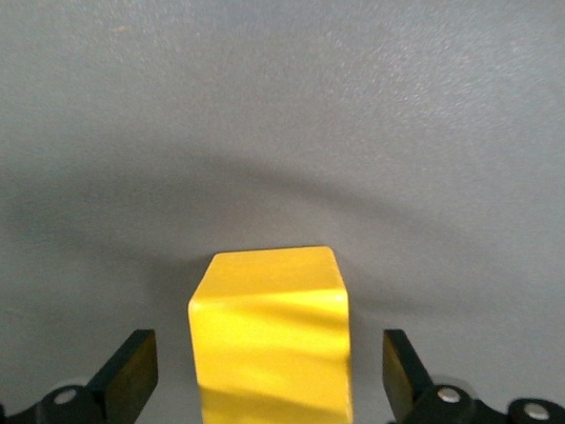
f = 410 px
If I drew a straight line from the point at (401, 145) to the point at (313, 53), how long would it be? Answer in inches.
2
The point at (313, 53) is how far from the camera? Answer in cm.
16
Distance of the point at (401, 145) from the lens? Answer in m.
0.17
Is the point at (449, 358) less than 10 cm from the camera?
No
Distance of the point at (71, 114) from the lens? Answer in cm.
16
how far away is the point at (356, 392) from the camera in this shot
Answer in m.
0.19
